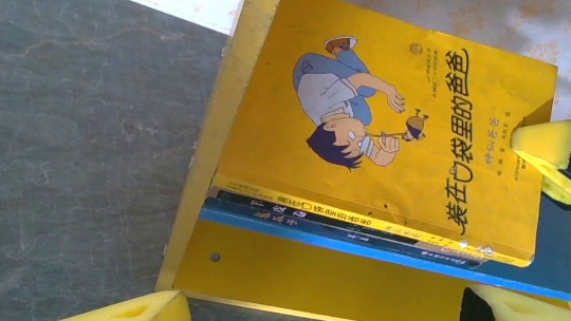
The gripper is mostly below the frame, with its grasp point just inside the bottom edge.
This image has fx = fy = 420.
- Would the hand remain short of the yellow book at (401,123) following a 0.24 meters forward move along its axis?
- Nope
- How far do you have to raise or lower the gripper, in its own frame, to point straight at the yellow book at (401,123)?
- 0.029 meters down
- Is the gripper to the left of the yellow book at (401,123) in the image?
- Yep
